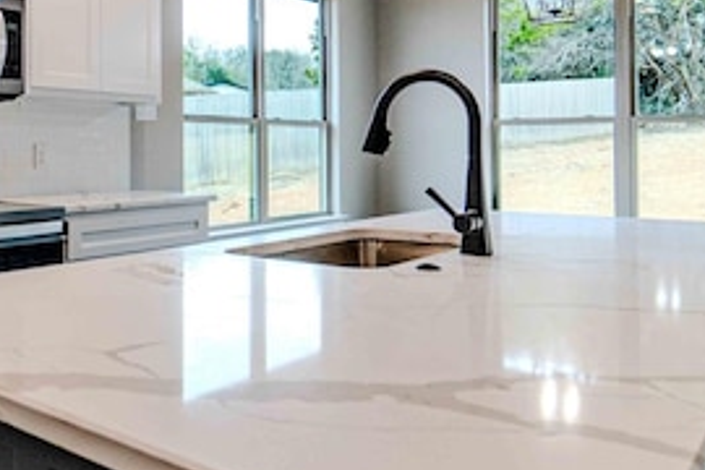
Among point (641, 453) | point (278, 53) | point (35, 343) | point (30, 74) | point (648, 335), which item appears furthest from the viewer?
point (278, 53)

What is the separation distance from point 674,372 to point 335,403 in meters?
0.39

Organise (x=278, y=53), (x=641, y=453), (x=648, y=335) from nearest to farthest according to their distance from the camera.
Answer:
(x=641, y=453) → (x=648, y=335) → (x=278, y=53)

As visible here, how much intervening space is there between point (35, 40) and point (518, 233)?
6.50 feet

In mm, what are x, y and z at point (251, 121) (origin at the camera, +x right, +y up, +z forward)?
(-665, 736, 4814)

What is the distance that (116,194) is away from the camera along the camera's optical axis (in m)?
3.46

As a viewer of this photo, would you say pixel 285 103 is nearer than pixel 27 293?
No

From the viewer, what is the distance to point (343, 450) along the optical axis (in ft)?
2.07

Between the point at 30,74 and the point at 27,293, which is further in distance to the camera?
the point at 30,74

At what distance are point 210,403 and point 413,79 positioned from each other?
3.89ft

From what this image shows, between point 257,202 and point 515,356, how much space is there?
4.08 meters

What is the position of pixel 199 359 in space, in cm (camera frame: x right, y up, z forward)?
(-17, -14, 84)

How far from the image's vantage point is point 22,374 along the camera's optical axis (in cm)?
75

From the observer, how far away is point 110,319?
100cm

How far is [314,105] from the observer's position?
5.44 metres

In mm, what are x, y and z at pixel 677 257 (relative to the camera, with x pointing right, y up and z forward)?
(674, -33, 1861)

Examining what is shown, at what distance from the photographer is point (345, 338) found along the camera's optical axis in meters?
0.97

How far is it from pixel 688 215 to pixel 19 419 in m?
5.11

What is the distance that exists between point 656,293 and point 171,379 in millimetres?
911

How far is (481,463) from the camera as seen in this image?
2.07 feet

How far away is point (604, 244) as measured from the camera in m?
2.05

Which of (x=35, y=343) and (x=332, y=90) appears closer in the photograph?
(x=35, y=343)

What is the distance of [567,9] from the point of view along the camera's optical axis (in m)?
3.54
